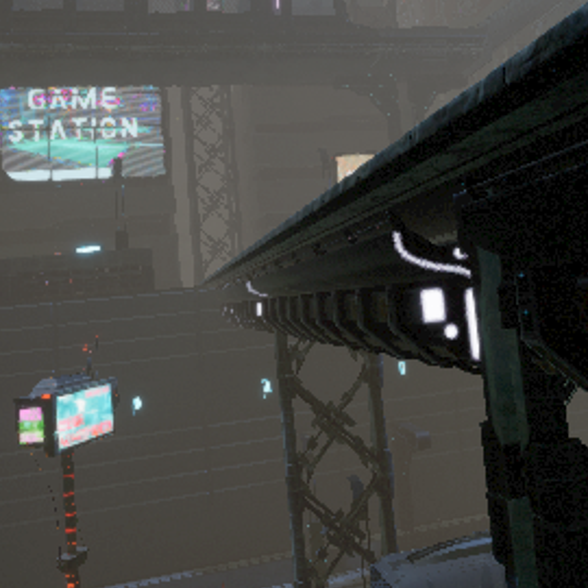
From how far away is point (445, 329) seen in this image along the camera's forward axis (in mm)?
7498

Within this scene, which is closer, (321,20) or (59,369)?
(59,369)

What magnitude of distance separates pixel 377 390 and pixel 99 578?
59.0ft

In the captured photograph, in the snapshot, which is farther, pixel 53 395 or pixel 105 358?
pixel 105 358

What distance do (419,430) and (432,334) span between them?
78.6 ft

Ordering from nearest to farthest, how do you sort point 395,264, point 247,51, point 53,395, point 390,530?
point 395,264, point 53,395, point 390,530, point 247,51

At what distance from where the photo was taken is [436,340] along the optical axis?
8052 mm

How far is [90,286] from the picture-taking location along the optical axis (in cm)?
3188

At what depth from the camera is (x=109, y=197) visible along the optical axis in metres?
42.0

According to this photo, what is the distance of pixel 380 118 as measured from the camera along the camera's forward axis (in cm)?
4643

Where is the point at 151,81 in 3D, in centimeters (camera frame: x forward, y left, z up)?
(3647, 745, 1138)

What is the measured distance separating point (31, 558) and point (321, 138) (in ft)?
90.9

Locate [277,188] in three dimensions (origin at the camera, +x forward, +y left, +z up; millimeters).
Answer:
(43790, 907, 6870)

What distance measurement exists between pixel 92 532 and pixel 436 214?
26563 mm

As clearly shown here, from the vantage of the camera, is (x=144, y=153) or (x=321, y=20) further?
(x=144, y=153)

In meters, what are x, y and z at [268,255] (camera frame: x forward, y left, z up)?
(15.39, 0.50, 0.91)

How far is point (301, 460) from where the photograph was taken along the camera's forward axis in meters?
20.4

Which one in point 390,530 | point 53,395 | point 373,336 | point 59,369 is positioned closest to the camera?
point 373,336

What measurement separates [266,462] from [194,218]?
16970mm

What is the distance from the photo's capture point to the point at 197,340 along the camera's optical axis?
3217 centimetres

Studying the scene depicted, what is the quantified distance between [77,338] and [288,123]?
21.3m

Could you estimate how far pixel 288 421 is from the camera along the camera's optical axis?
19.5m

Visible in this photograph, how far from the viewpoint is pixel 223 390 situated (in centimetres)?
3252
